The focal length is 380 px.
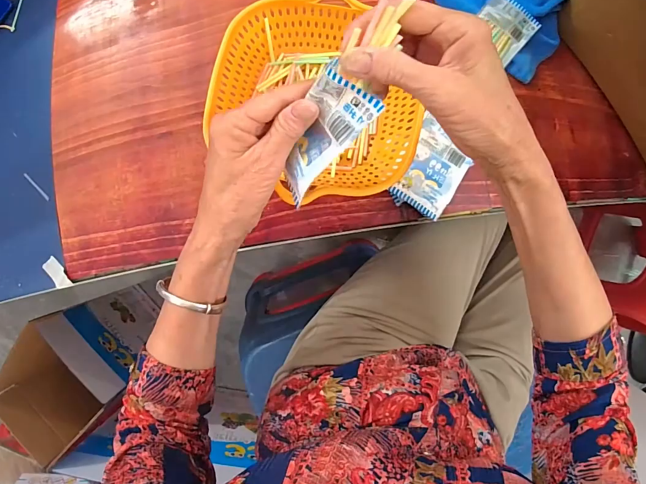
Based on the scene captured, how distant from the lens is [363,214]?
0.407 metres

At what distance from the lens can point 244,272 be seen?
3.472 feet

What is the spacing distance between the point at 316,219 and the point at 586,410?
0.322 m

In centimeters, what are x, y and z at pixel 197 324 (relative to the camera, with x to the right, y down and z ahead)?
(-10.2, 6.5, 29.1)

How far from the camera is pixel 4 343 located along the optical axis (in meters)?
1.041

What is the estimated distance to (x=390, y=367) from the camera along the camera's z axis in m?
0.403

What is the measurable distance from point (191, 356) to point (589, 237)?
1045 mm

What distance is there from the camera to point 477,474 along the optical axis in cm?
21.9

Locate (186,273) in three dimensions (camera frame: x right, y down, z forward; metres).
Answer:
(-0.103, 0.022, 0.275)

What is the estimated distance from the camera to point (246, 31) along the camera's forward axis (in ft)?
1.105

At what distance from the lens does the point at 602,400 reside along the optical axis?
21.9 cm

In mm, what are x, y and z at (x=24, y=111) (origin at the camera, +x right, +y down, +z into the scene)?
(-407, -198, 383)

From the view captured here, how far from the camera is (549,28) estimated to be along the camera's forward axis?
0.360 m

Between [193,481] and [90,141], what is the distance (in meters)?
0.393

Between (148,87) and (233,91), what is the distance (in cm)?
12.8

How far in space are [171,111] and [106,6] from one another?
20.6cm

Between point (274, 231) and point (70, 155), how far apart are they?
285mm

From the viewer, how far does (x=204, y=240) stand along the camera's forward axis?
0.266m
